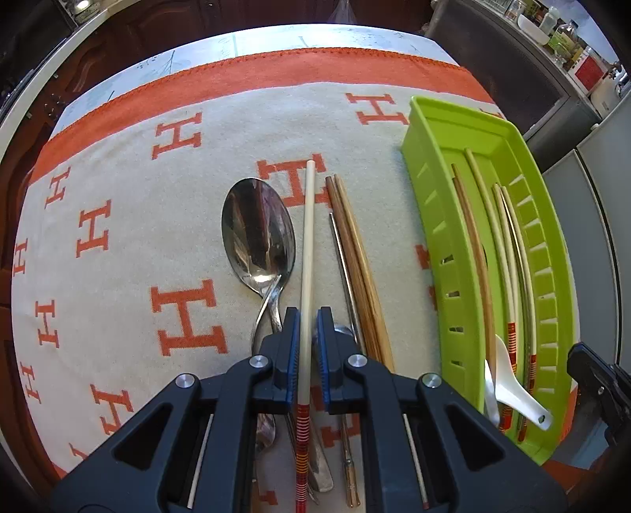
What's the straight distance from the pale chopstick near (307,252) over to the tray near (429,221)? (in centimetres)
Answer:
Approximately 8.1cm.
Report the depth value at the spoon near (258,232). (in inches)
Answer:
4.9in, roughly.
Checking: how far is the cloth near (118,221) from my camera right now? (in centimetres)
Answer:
I'd estimate 14.5cm.
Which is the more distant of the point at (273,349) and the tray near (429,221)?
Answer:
The tray near (429,221) is further.
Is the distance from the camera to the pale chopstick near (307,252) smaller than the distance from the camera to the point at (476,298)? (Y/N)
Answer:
N
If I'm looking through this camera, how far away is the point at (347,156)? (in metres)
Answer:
About 0.166m from the camera.
